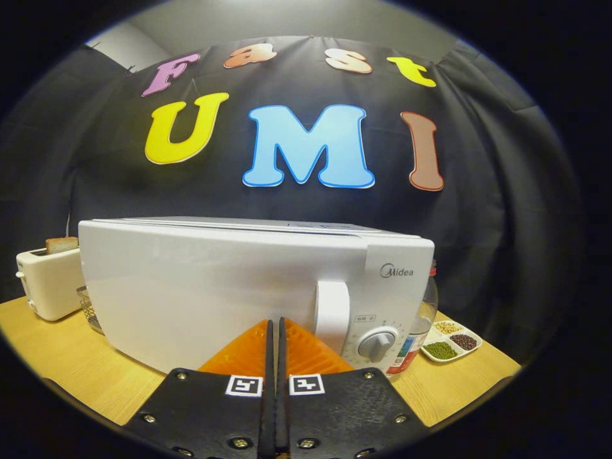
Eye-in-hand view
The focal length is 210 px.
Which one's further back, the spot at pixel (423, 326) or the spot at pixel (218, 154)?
the spot at pixel (218, 154)
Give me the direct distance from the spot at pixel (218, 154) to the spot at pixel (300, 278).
51.1 cm
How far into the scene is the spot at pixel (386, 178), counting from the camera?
50.4 cm
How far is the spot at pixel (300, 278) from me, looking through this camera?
13.8 cm
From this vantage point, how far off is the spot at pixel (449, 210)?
51.9 cm
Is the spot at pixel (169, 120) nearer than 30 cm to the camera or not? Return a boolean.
false
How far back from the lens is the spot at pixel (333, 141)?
49.4 cm
